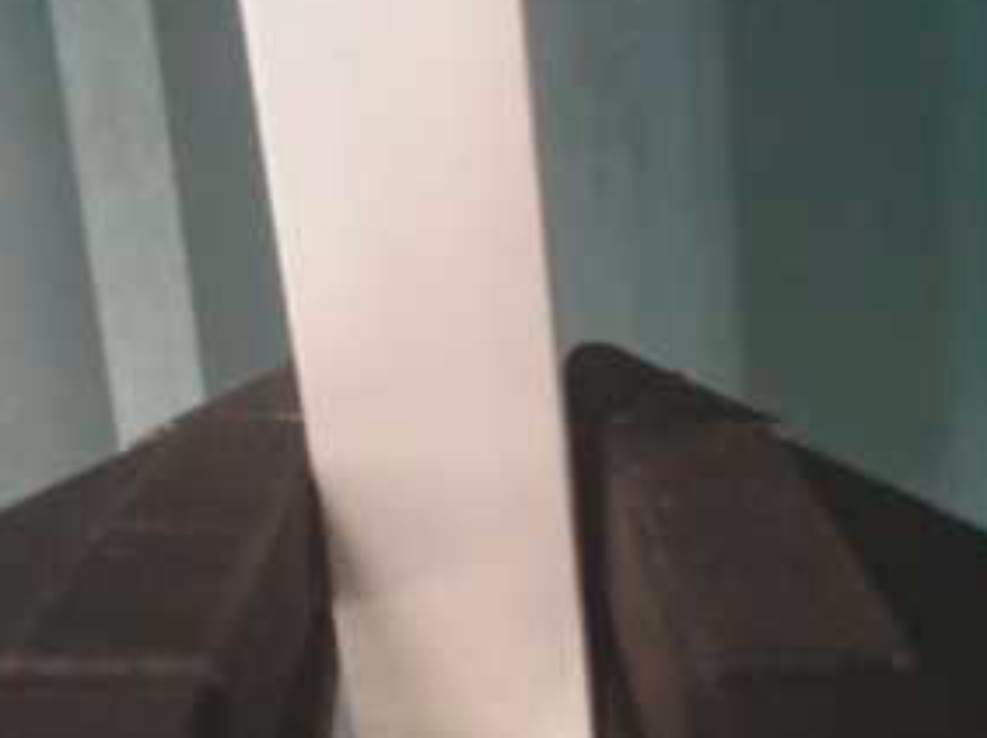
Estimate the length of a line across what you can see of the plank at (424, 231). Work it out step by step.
Real size ≈ 1.5 cm
Edge pixels: (277, 246), (545, 219)
Size in the image = √((545 − 277)² + (246 − 219)²) = 269 px
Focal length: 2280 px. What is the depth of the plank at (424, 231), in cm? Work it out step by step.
Distance from the camera = focal length × real size / size in the image = 2280 × 1.5 / 269 = 12.7 cm
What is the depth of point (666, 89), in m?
0.272
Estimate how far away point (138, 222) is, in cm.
28.1
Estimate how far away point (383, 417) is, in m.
0.127
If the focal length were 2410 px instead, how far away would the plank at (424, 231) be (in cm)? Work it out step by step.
Distance from the camera = focal length × real size / size in the image = 2410 × 1.5 / 269 = 13.4 cm
